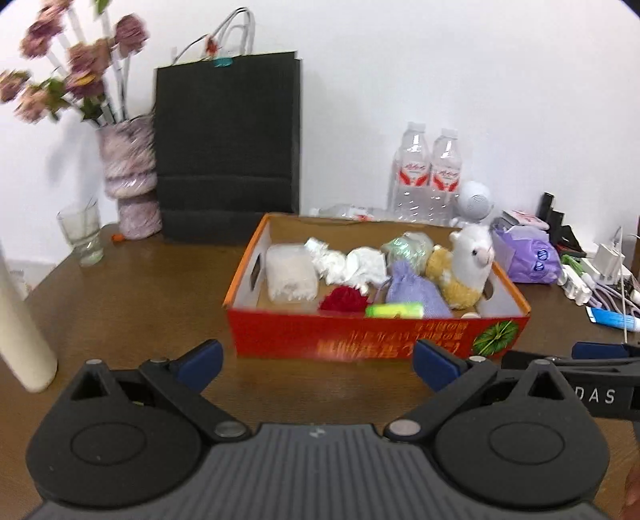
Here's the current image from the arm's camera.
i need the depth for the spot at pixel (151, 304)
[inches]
~14.1 in.
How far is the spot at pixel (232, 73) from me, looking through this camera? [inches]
~14.4 in.
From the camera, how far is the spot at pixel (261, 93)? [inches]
~14.8 in.
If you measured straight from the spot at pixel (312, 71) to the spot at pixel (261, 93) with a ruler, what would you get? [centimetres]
~13.8 cm.
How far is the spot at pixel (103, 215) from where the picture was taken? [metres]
~0.594 m.
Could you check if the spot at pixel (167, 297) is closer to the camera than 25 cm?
No.
